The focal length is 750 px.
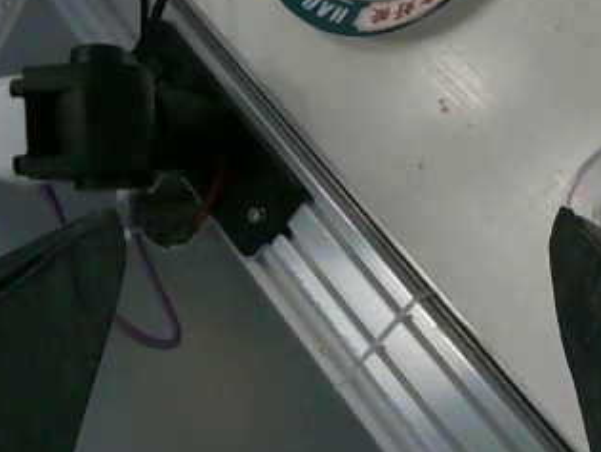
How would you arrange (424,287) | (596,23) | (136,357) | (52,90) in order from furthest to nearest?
(136,357), (424,287), (52,90), (596,23)

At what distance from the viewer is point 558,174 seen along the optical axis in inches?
16.27

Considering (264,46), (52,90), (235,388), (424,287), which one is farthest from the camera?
(235,388)

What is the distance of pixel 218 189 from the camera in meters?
0.556

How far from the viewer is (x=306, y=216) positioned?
522 mm

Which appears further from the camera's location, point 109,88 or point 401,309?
point 401,309

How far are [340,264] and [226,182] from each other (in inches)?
4.32

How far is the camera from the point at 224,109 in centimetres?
54.4

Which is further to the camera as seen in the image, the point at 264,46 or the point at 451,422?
the point at 264,46

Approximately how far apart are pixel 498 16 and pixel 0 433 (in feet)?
1.266

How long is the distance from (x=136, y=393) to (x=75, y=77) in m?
0.297

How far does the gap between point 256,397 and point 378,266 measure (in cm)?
14.4

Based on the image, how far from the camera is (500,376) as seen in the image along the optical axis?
45.3 cm

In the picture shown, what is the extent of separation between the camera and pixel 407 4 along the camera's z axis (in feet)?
1.466

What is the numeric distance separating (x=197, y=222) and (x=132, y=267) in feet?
0.292

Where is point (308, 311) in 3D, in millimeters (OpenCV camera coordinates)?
(6, 58, 526)

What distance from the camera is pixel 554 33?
1.336ft

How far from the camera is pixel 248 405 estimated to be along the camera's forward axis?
1.850 feet

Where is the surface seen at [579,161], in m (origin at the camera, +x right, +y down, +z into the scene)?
(0.155, -0.036, 0.405)

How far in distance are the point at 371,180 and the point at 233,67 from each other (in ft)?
0.472

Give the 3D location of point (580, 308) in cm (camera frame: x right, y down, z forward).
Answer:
(4.7, 1.4, 12.5)

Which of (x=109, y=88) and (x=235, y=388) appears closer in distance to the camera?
(x=109, y=88)

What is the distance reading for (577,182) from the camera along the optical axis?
16.02 inches
